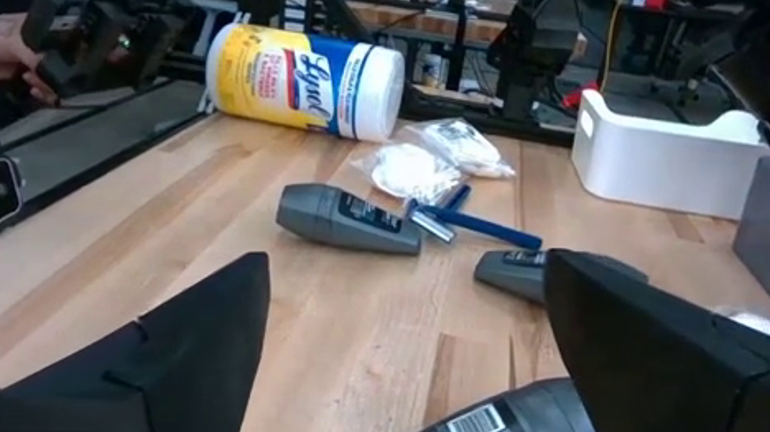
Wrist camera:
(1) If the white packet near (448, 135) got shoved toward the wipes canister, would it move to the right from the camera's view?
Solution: No.
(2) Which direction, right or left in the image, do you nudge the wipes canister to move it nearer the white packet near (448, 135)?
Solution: Right.
